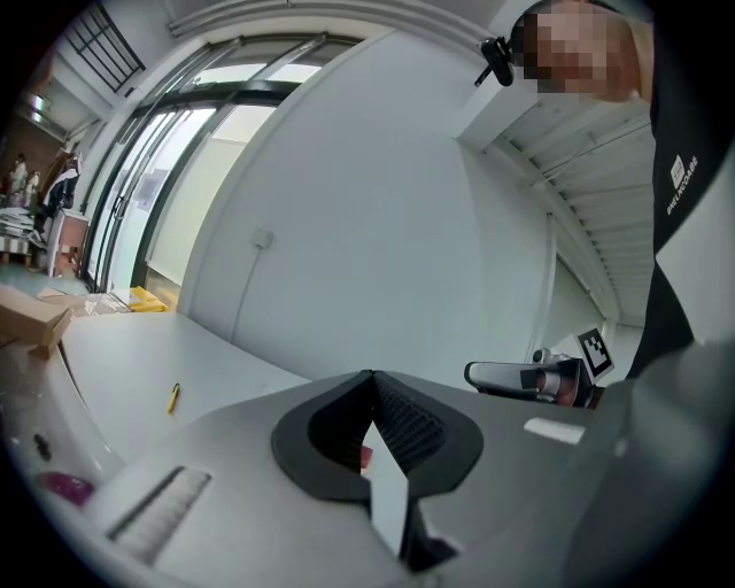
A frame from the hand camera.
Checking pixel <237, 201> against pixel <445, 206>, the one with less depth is pixel <237, 201>.
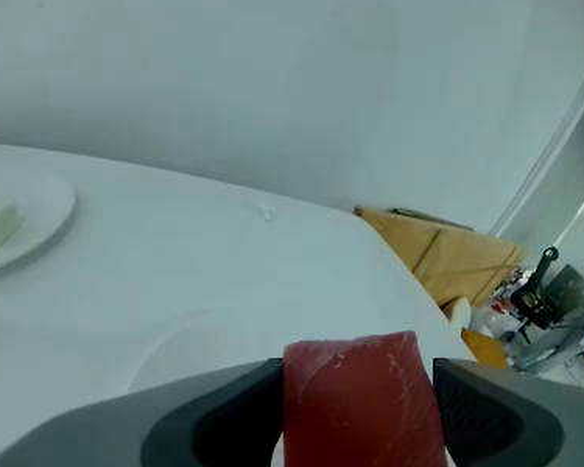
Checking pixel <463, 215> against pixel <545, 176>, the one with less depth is pixel <463, 215>.
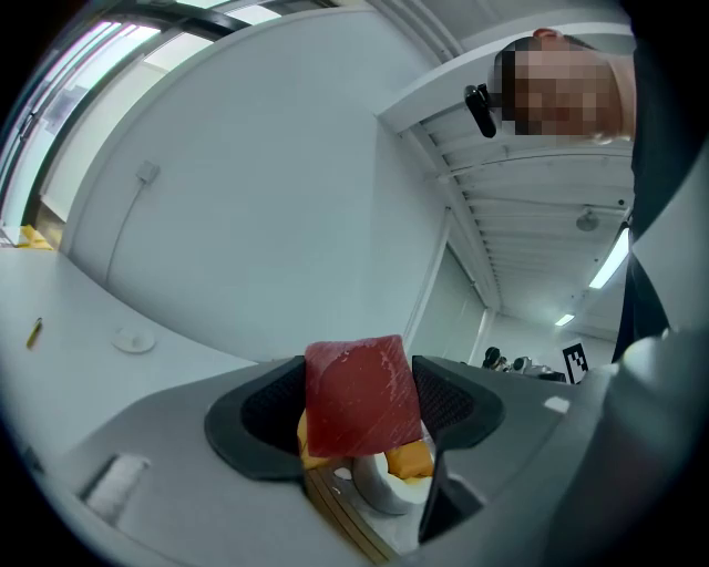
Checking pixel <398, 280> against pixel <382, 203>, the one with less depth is pixel <382, 203>.
